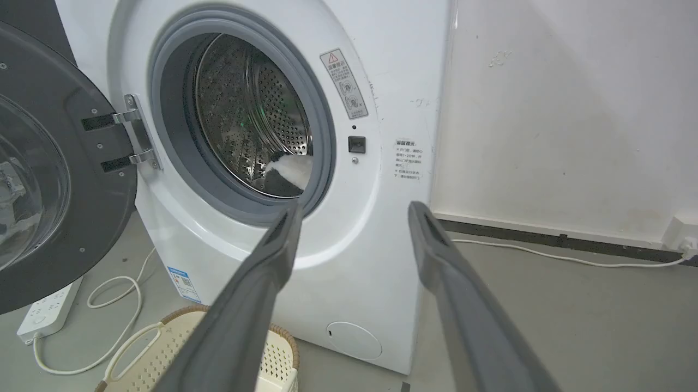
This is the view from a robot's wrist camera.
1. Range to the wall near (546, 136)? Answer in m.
0.697
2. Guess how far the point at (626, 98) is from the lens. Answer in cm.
60.0
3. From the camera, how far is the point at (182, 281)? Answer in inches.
25.9
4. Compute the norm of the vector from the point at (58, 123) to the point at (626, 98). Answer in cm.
113.0
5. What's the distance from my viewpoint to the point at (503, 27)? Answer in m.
0.635
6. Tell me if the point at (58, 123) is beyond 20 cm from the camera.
Yep
